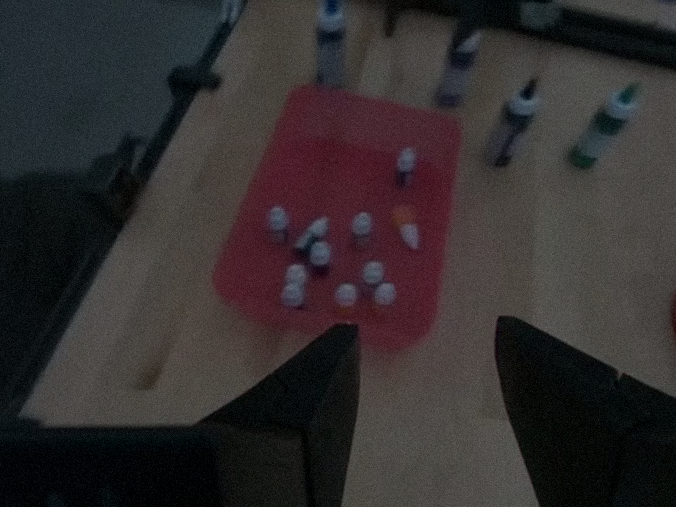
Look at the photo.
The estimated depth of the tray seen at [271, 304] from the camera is 17.0 inches.
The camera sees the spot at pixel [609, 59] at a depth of 24.5 inches.
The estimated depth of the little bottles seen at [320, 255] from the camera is 17.2 inches.
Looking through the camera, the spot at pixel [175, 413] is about 15.3 inches away.
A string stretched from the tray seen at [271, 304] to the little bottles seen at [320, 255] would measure 2.5 inches.
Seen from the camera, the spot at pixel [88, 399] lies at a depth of 15.5 inches.
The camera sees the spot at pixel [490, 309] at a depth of 17.1 inches.
